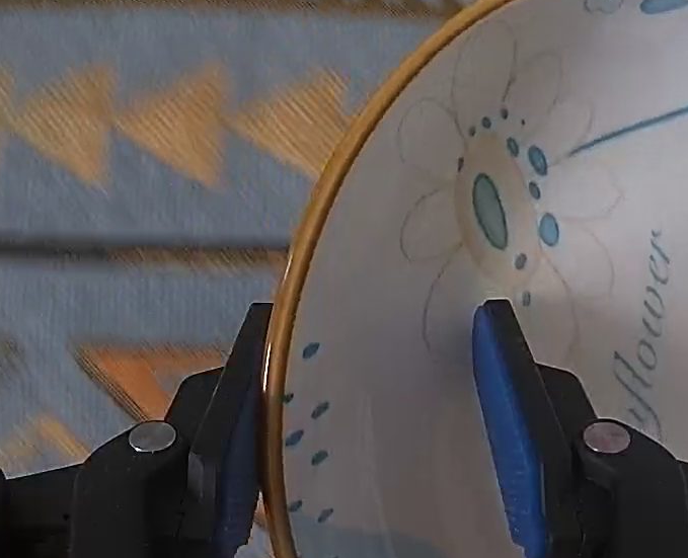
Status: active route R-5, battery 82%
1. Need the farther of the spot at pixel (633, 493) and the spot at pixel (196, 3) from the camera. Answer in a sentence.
The spot at pixel (196, 3) is more distant.
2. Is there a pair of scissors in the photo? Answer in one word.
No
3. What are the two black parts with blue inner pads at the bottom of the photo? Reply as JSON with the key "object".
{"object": "gripper fingers"}
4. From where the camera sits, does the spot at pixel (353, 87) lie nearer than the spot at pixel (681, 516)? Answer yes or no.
No.
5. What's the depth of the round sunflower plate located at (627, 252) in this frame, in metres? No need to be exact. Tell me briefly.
Somewhere near 0.15 metres.
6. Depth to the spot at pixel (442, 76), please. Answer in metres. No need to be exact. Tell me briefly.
Roughly 0.11 metres from the viewpoint.
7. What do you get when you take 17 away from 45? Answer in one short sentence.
Taking 17 away from 45 leaves 28.
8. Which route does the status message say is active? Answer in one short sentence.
The active route is R-5.
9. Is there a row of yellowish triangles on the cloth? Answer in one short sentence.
Yes, the cloth has a row of yellowish triangles.
